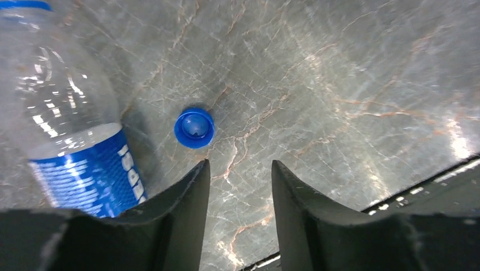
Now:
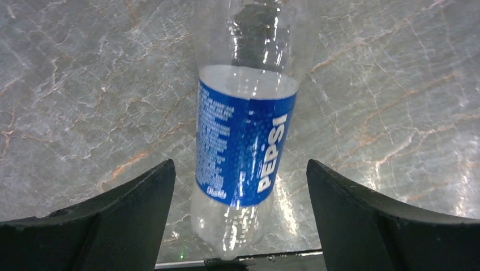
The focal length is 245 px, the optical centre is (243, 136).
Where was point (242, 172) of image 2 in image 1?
hidden
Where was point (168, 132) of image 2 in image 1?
[40, 204]
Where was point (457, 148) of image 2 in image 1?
[277, 141]
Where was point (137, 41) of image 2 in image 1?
out of view
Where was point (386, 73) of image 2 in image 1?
[176, 101]
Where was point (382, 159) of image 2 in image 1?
[226, 170]
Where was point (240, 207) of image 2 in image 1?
hidden
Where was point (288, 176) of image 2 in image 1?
hidden
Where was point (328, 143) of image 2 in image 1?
[173, 171]
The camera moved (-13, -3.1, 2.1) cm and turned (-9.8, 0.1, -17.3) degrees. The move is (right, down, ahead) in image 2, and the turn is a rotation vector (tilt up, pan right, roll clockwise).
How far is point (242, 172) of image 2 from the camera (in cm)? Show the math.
Same point in image 1: hidden, so can't triangulate
Estimated depth ≈ 13.9 cm
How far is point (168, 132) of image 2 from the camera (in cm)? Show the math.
Same point in image 1: (40, 204)
Lens distortion: small
Without the rotation = (40, 204) rotated by (9.8, -0.1, 17.3) degrees = (37, 99)
Parallax in x = 37 - 168 = -131 px
Pixels from centre = 37 - 243 = -206 px
Depth = (focal length · move right - pixels from centre · move ahead) / parallax = (245 · (-13) - (-206) · 2.1) / (-131) = (-3185 - (-432.6)) / (-131) = -2752.4 / (-131) = 21.0 cm
